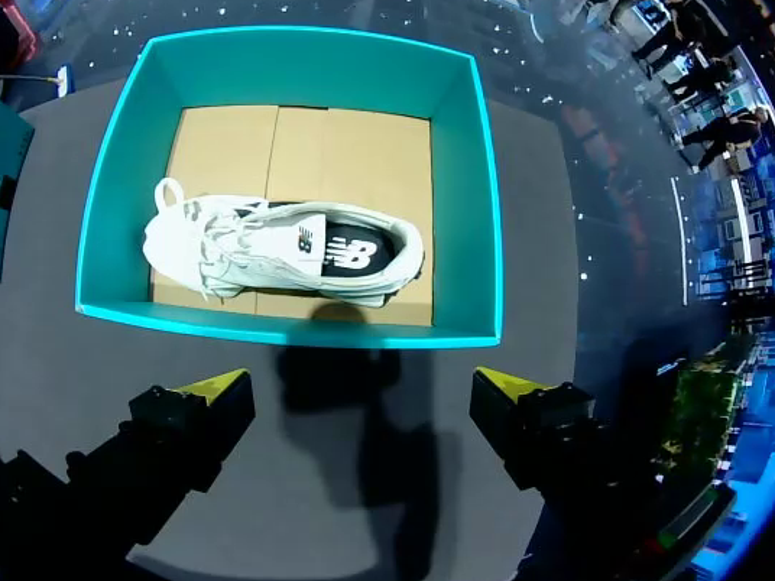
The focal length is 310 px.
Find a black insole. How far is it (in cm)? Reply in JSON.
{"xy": [357, 250], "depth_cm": 30.5}
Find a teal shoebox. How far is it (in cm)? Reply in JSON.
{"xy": [250, 65], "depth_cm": 28.2}
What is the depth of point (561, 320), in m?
0.406
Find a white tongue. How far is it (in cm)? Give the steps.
Location: (295, 239)
Edge pixels: (250, 244), (324, 244)
Apparent size = 324 − 250 = 74 px
Real size ≈ 6.3 cm
Depth = focal length × real size ÷ apparent size = 310 × 6.3 ÷ 74 = 26.4 cm
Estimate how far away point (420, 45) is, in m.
0.256
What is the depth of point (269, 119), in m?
0.357
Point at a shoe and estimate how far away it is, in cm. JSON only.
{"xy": [221, 246], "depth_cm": 24.5}
